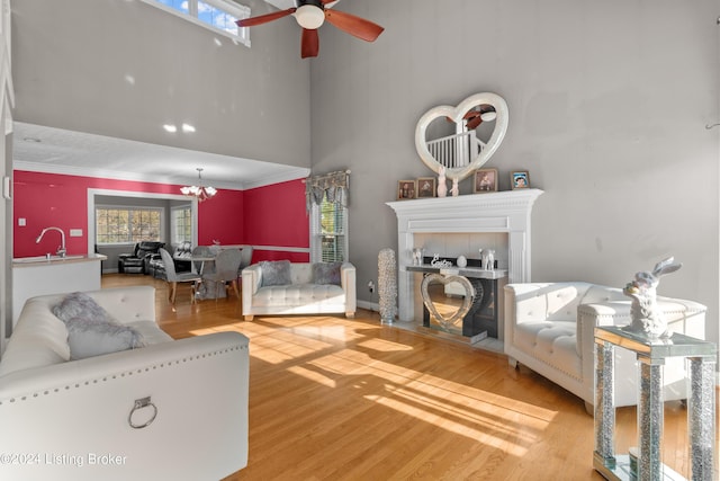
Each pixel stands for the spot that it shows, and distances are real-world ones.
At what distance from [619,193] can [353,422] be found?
2991 millimetres

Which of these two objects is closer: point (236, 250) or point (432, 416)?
point (432, 416)

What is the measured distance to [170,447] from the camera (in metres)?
1.42

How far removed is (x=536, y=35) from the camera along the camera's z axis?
3576mm

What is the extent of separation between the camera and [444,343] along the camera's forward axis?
12.5 ft

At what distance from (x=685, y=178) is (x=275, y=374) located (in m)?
3.76

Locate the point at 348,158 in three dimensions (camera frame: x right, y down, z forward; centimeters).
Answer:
(-19, -135, 563)

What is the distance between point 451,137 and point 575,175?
57.0 inches

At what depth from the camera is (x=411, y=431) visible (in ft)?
6.89

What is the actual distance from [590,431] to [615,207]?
2.00 m

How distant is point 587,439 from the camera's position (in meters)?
2.01

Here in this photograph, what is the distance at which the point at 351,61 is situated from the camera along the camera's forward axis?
5539mm

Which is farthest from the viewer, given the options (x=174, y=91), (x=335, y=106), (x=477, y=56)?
(x=335, y=106)

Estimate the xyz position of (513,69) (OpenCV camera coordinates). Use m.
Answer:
(1.67, -1.86, 3.73)

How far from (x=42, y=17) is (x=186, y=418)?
4.91 m

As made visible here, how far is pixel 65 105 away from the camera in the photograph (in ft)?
13.0

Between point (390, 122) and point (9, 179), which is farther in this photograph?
point (390, 122)

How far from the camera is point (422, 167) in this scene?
4582mm

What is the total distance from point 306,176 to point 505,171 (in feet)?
12.6

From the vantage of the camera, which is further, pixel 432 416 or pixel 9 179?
pixel 9 179

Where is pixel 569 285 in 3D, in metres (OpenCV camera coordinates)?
(1.87, 0.40, 3.05)

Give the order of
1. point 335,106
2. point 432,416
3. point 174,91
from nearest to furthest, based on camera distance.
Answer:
1. point 432,416
2. point 174,91
3. point 335,106

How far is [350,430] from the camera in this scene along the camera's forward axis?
83.2 inches
